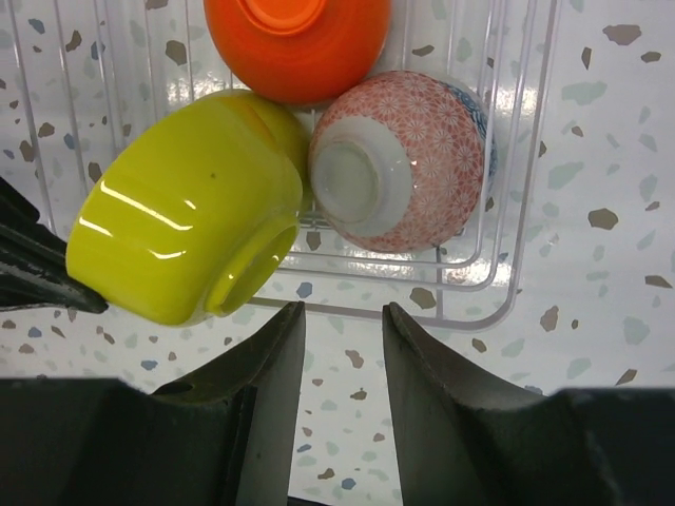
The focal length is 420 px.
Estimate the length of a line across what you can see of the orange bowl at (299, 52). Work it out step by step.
Real size ≈ 9.5 cm
Edges: (219, 52), (380, 52)
Apparent size = 380 - 219 = 161 px
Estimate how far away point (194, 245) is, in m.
0.15
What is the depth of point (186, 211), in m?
0.15
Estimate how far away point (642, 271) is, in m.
0.29
